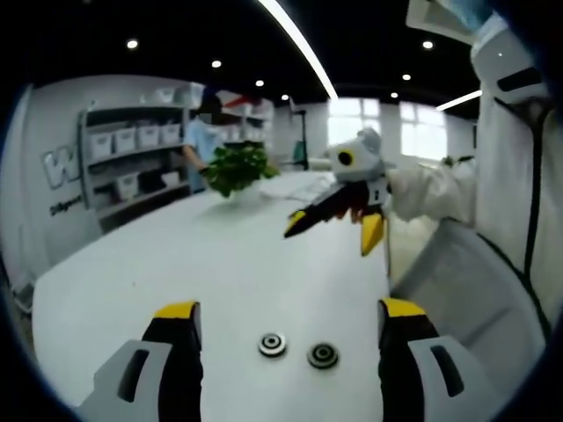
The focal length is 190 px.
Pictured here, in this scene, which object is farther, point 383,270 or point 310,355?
point 383,270

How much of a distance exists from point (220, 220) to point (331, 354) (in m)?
0.677

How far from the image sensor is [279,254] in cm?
49.8

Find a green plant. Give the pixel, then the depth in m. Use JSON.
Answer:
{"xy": [233, 168], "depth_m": 0.777}

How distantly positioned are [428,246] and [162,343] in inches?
15.39

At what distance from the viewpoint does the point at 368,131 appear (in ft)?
0.773

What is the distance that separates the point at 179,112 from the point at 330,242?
2.645 metres

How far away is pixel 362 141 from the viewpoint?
9.31 inches

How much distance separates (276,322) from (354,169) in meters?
0.279

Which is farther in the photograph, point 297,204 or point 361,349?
point 297,204

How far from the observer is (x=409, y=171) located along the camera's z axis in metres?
0.264

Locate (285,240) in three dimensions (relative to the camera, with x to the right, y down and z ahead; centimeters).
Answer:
(-0.1, 7.3, 57.0)

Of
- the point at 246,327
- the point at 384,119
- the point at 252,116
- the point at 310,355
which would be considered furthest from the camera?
the point at 384,119

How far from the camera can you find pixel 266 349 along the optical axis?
22.0cm

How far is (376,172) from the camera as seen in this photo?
0.800 feet

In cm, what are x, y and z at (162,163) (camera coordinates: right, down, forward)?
(-184.2, -78.4, 228.5)

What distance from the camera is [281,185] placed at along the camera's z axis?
134.3 cm

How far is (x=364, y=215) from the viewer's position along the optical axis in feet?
0.791

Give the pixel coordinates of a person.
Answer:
(207,132)
